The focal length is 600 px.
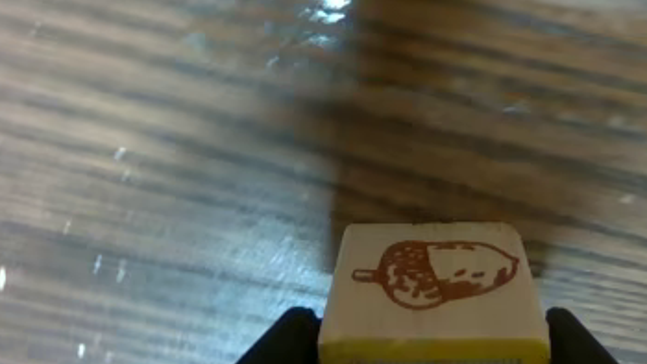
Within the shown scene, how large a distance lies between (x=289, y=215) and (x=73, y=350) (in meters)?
0.053

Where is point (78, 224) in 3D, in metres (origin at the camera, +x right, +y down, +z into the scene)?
(-0.042, 0.007, 0.114)

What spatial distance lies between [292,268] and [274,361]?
0.115 ft

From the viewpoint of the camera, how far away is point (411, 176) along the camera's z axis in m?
0.101

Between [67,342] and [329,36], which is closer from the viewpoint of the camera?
[329,36]

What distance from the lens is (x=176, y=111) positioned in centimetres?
10.2

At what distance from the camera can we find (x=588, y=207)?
9.8 centimetres

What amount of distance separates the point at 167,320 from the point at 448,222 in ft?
0.185

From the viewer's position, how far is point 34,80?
104mm

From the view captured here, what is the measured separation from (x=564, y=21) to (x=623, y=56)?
11 millimetres

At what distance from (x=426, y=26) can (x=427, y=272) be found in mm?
37

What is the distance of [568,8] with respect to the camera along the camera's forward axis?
8.5 cm

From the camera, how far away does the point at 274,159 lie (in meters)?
0.103

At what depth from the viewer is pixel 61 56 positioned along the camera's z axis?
0.332 feet

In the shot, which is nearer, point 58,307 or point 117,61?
point 117,61

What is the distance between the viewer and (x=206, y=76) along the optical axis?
0.324ft

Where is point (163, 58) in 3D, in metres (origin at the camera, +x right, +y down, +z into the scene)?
(-0.025, -0.020, 0.099)

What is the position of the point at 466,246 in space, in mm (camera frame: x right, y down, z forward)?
(23, 10, 95)

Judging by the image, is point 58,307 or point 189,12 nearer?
point 189,12

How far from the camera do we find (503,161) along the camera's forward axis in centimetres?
9.7
